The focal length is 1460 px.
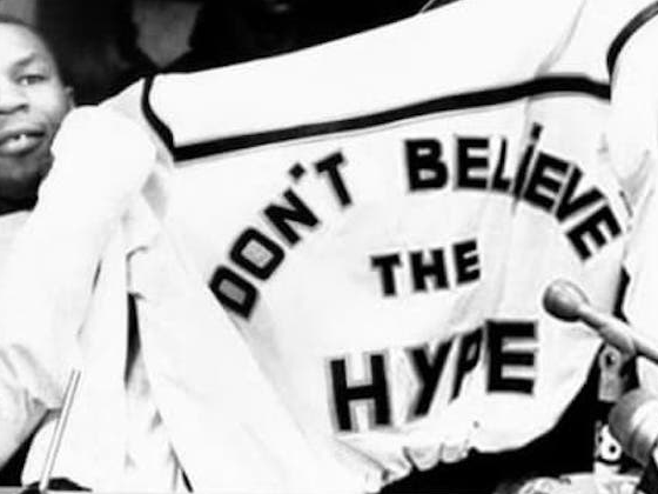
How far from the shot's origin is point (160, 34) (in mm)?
2139

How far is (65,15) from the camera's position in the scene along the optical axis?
2.11 m

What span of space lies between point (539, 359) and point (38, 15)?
3.03ft

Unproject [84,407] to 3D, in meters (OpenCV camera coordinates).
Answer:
(-0.36, 0.23, 2.12)

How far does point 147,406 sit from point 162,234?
26cm

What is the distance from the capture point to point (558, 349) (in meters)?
2.28

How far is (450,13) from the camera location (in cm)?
224

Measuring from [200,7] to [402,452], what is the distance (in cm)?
74

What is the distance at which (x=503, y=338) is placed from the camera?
2.28m

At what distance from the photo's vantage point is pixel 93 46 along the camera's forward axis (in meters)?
2.12

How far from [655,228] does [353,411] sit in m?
0.55

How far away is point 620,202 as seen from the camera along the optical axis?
2282mm

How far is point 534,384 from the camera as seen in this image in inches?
89.8

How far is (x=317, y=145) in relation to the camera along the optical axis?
7.24 feet

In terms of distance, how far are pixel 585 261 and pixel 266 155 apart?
0.53 metres

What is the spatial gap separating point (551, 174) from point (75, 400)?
2.63ft

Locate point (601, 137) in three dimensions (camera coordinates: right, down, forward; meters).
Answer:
(0.42, -0.17, 2.27)

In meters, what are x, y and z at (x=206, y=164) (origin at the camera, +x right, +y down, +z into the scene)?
(-0.18, -0.12, 2.16)
